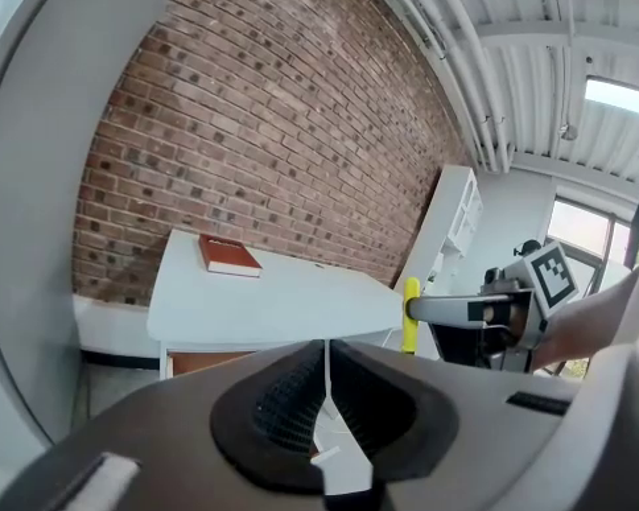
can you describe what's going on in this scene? it's an indoor room with a brick wall, a white desk with a reddish-brown book on it, and a white shelf unit further back. on the right, someone's arm is by a gripper device with a black and white marker on it, next to a bright yellow object. the dark fingers of the camera's own gripper are at the bottom.
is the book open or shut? shut, lying flat
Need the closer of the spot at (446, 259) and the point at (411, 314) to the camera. point at (411, 314)
